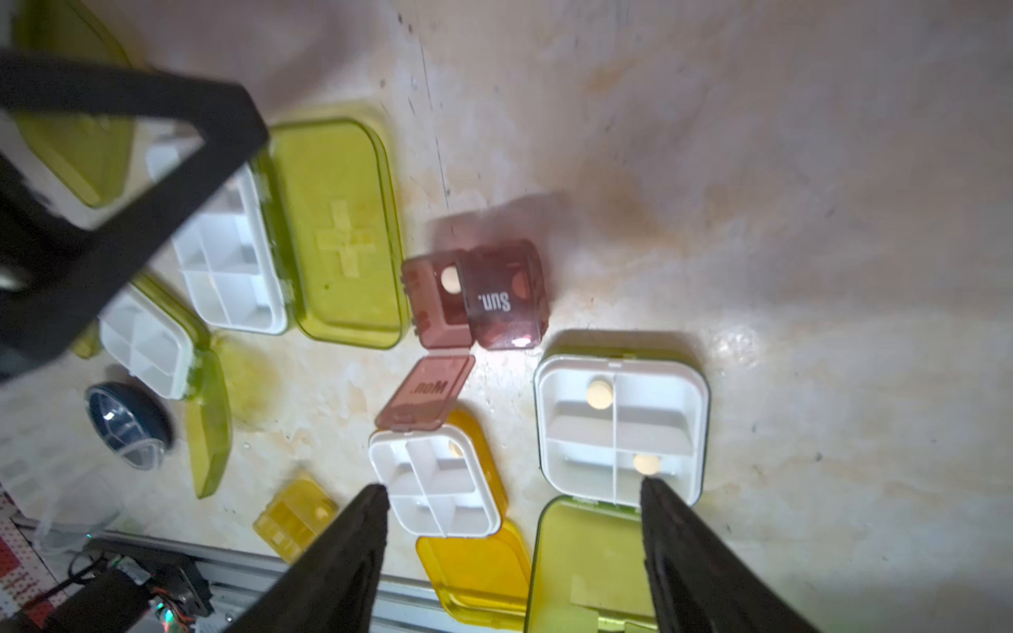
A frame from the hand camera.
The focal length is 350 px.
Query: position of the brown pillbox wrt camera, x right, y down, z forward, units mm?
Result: (-13, -4, 141)
